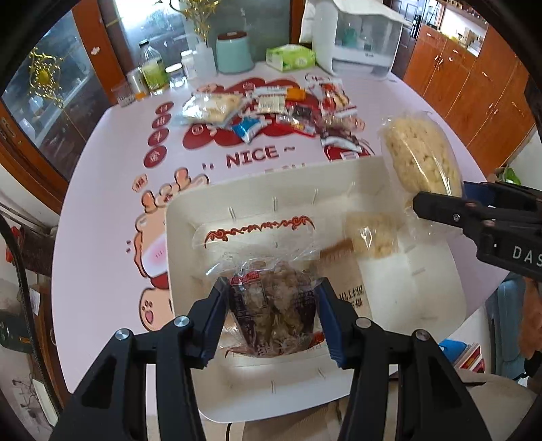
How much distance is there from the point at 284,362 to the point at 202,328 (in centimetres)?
19.7

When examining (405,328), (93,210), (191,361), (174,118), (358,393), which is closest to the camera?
(358,393)

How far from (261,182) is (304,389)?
0.796 ft

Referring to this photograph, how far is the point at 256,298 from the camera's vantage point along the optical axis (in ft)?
0.334

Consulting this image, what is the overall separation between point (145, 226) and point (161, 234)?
0.129ft

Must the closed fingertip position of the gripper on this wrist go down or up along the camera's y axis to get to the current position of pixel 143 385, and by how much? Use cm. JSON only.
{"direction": "down", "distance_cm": 2.6}

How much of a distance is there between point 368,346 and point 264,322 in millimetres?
55

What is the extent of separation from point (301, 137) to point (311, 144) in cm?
2.6

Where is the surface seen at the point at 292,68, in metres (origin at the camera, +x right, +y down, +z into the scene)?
(0.069, -0.490, 0.493)

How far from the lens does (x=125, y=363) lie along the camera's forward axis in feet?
0.157

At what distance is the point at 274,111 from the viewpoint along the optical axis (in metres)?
0.387

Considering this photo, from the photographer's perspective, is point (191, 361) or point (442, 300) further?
point (442, 300)

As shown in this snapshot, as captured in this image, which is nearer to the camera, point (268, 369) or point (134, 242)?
point (268, 369)

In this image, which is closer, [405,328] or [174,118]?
[405,328]

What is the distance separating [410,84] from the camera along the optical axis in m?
1.419

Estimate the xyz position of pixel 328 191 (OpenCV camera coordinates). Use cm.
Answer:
(8.4, -5.4, 28.6)

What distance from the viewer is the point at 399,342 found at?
0.064 m

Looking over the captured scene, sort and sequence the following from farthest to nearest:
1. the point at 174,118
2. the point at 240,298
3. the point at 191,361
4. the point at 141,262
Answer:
the point at 174,118 > the point at 141,262 > the point at 240,298 > the point at 191,361

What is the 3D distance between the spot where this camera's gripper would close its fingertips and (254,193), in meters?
0.149

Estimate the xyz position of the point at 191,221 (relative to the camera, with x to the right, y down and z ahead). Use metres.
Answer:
(-0.102, -0.011, 0.259)

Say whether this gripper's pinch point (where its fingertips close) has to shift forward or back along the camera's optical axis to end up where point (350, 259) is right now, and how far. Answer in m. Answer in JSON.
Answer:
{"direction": "forward", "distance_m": 0.112}

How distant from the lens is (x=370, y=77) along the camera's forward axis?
49.9 centimetres

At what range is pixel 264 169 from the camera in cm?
33.8

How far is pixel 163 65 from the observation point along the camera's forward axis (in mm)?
428

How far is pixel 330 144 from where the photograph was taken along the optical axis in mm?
347

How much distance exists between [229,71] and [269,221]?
52.2 cm

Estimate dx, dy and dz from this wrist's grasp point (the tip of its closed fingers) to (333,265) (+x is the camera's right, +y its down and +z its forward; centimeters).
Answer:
(7.6, 0.7, 10.9)
